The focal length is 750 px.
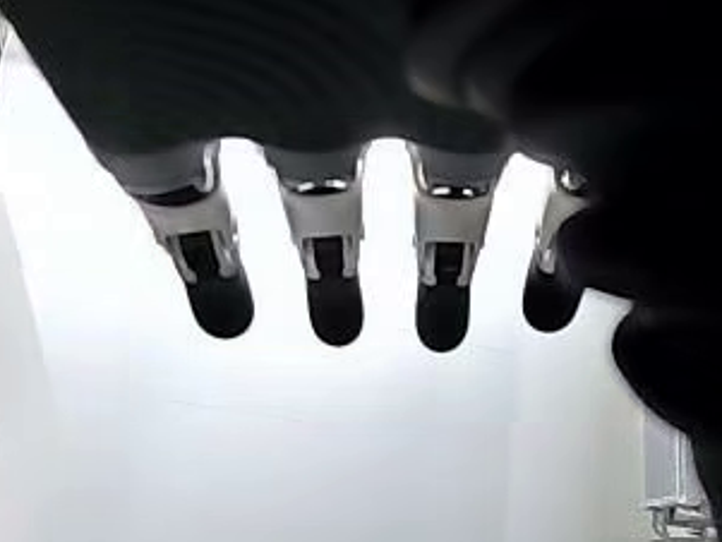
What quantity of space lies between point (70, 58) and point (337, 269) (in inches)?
3.71

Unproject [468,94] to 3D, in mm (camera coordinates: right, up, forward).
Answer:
(10, 15, 70)

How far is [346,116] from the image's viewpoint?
3.90 inches

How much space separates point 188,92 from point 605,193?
0.170 feet

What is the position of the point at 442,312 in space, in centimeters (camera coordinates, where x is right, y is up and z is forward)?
(2.4, -1.2, 21.6)

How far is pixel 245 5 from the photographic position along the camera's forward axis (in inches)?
3.19

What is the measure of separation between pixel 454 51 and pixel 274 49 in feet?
0.087

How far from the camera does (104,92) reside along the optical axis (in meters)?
0.097

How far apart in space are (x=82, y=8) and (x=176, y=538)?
1391 millimetres

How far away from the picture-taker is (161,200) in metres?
0.145

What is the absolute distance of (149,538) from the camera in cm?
133.0

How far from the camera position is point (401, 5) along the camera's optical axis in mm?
67

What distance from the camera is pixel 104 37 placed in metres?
0.088

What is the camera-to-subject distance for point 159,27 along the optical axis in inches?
3.37

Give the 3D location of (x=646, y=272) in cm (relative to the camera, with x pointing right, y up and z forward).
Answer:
(2.4, 0.0, 6.1)

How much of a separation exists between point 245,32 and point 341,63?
0.010 metres

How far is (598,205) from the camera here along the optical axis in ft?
0.217
